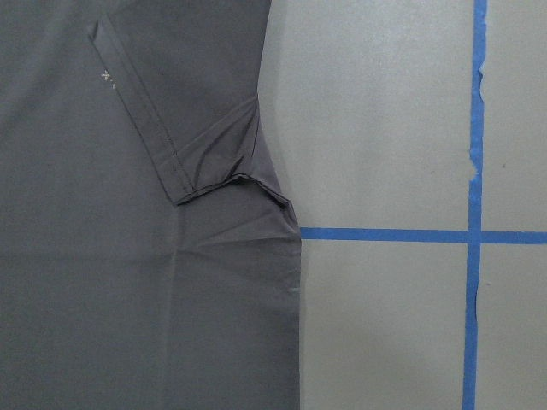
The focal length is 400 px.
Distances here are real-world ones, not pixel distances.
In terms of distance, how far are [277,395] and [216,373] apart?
5.4 centimetres

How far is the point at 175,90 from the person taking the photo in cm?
33.5

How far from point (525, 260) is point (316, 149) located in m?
0.19

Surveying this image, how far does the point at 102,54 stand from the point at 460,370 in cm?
40.0

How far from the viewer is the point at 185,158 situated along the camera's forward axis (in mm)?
334

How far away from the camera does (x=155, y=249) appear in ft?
1.11

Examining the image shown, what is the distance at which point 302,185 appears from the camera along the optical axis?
1.078 ft

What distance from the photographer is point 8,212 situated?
13.80 inches

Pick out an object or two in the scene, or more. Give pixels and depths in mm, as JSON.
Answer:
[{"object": "chest letters", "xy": [107, 75], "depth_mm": 341}]

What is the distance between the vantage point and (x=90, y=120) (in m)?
0.34

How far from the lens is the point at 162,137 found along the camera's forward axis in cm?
33.6

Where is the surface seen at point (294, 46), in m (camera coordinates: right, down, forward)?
(0.016, -0.130, 0.328)

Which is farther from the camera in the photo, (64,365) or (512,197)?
(64,365)

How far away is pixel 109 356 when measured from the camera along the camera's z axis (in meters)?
0.34

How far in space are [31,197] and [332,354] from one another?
295 millimetres

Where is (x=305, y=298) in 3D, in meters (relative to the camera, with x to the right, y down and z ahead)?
(0.026, 0.079, 0.329)

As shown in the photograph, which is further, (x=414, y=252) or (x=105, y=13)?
(x=105, y=13)
